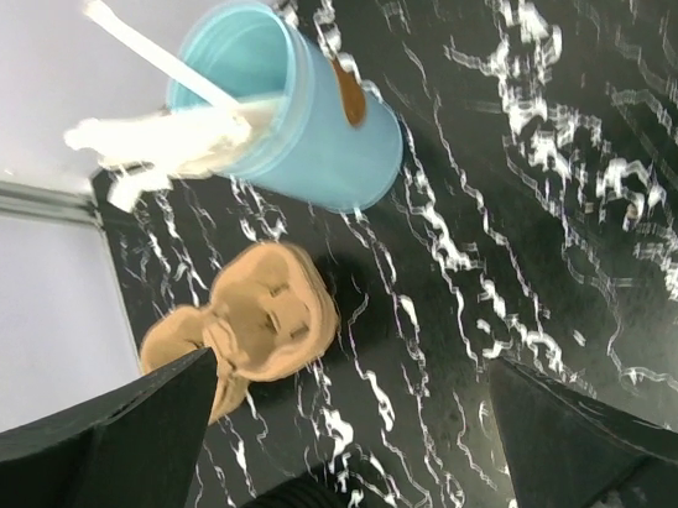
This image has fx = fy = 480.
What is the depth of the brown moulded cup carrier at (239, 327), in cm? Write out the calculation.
True size ≈ 10.2 cm
Opposite edges: (210, 293), (282, 379)
Apparent size = √((282 - 210)² + (379 - 293)²) = 112 px
Depth = focal length · true size / apparent size = 480 · 10.2 / 112 = 43.7 cm
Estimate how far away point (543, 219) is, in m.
0.36
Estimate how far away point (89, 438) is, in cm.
8.0
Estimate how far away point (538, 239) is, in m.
0.36
